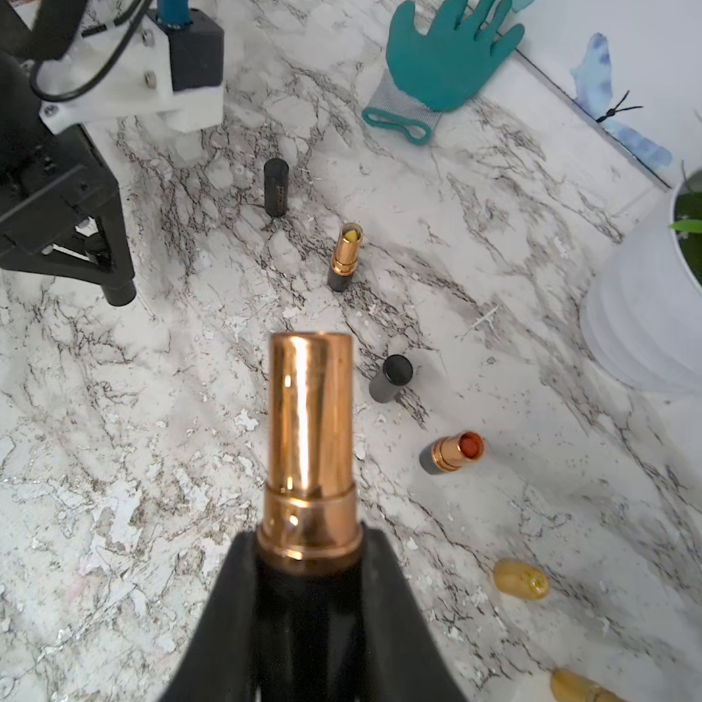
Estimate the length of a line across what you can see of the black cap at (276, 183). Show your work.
Physical span ≈ 4.7 cm
Edges: (276, 158), (276, 217)
Apparent span = 217 - 158 = 59 px
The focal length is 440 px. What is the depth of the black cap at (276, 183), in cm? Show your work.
Depth = focal length × physical span / apparent span = 440 × 4.7 / 59 = 35.1 cm
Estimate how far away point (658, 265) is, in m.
0.257
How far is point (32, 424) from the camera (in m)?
0.296
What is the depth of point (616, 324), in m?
0.301
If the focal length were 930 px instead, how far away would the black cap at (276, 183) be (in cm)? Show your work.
Depth = focal length × physical span / apparent span = 930 × 4.7 / 59 = 74.1 cm
